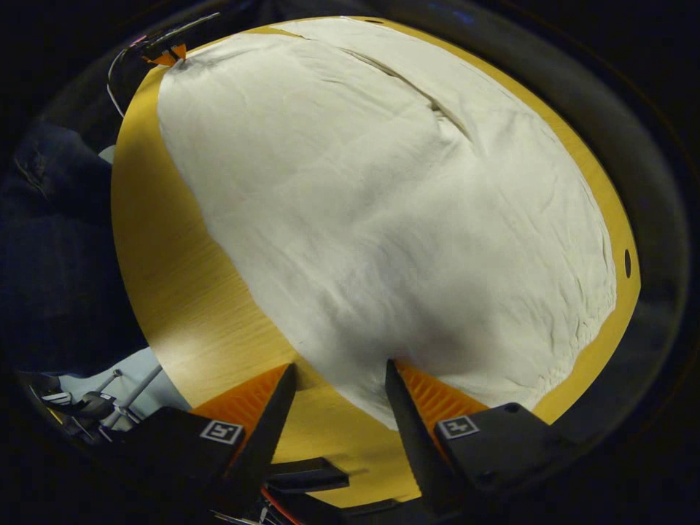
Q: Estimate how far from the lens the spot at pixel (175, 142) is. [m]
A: Roughly 0.146 metres.
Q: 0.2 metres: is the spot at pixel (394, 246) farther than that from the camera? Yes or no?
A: No.
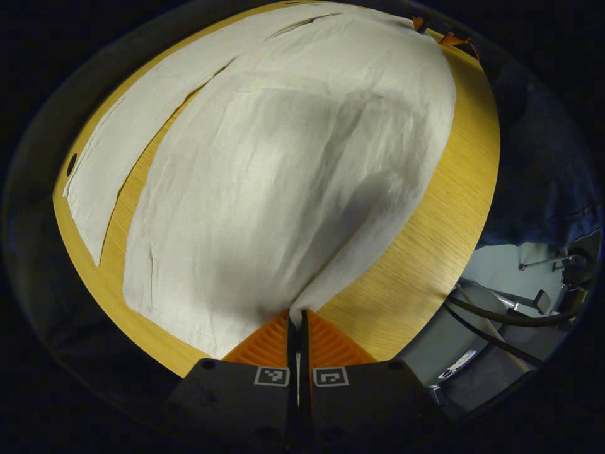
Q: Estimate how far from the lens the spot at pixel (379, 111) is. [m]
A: Roughly 0.139 metres.
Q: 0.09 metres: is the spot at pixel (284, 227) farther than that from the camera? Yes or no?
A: Yes.
